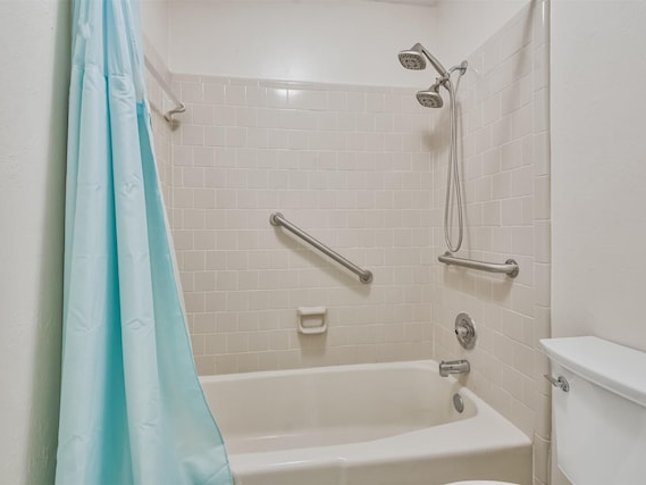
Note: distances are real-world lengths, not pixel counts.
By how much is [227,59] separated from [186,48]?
0.20m

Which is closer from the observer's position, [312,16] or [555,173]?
[555,173]

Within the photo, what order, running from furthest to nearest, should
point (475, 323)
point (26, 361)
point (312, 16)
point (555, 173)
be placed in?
point (312, 16) → point (475, 323) → point (555, 173) → point (26, 361)

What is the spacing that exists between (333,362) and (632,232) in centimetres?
133

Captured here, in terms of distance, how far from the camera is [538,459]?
1.06 meters

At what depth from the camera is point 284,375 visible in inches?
65.8

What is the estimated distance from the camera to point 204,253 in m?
1.66

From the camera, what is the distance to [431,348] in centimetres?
182

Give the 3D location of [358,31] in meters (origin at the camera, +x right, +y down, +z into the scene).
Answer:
(0.18, -1.08, 1.78)

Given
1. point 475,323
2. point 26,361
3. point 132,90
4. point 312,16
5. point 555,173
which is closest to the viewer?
point 26,361

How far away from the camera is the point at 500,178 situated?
1.27 meters

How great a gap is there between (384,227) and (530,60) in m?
0.91

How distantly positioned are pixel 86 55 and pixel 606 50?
1.17 meters

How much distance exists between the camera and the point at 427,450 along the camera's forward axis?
1.03m

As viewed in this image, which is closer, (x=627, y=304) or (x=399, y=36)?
(x=627, y=304)

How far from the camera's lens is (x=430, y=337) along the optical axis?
1.82 m

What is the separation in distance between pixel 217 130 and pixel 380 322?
1251 mm

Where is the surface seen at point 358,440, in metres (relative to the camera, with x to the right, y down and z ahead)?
(0.17, 0.94, 1.65)

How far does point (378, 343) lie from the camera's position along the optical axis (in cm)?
179

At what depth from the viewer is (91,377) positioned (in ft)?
2.10

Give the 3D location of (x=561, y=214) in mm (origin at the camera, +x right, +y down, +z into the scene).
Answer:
(683, -81, 998)

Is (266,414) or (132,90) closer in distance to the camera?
(132,90)

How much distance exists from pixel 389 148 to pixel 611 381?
1.37 m
